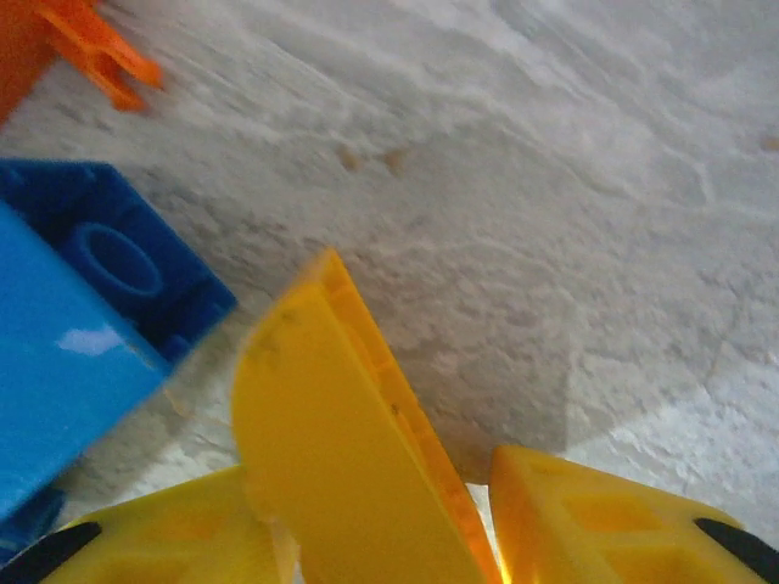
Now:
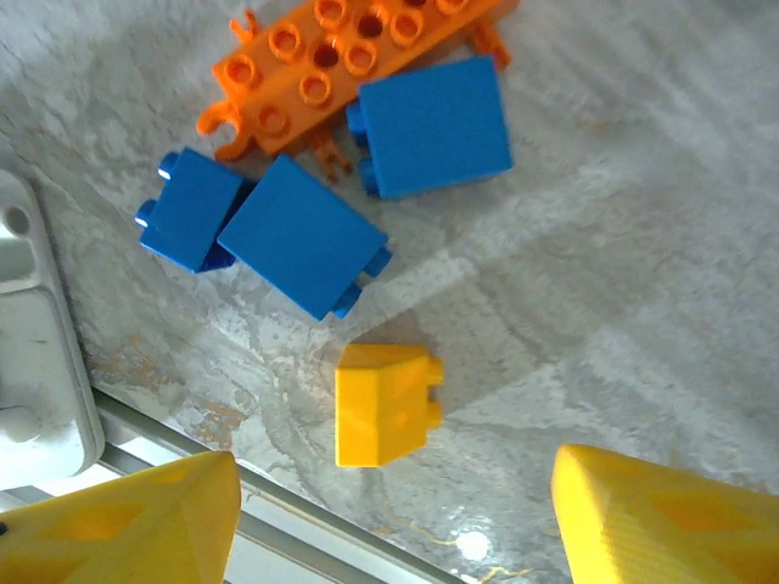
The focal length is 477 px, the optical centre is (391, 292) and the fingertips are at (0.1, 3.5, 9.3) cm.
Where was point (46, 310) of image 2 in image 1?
out of view
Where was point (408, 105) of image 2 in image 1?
out of view
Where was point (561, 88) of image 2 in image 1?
[294, 98]
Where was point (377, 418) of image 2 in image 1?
out of view
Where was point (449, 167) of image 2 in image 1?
out of view
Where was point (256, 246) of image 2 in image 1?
out of view
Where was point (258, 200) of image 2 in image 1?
out of view
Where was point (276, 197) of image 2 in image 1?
out of view
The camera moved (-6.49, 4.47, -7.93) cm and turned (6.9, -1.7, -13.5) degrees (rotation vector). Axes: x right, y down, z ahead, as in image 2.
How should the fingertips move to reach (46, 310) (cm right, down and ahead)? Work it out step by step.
Match in image 1: out of view, so can't triangulate
Estimated depth ≈ 15.8 cm
Right of the camera ≈ -11.6 cm
Down from the camera ≈ 0.6 cm
Offset = (right, down, depth) − fingertips = (-11.6, 0.6, 15.8) − (0.1, 3.5, 9.3) = (-11.7, -2.9, 6.5) cm
Would closing now pinch that exact spot? no
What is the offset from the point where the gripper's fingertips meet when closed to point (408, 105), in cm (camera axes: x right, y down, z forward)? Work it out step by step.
Match in image 1: out of view, so can't triangulate
Estimated depth ≈ 13.1 cm
Right of the camera = (x − centre x) × depth ÷ focal length = (408 − 391) × 13.1 ÷ 477 = 0.5 cm
Down from the camera = (y − centre y) × depth ÷ focal length = (105 − 292) × 13.1 ÷ 477 = -5.1 cm
Offset = (right, down, depth) − fingertips = (0.5, -5.1, 13.1) − (0.1, 3.5, 9.3) = (0.4, -8.6, 3.8) cm
Would closing now pinch that exact spot? no
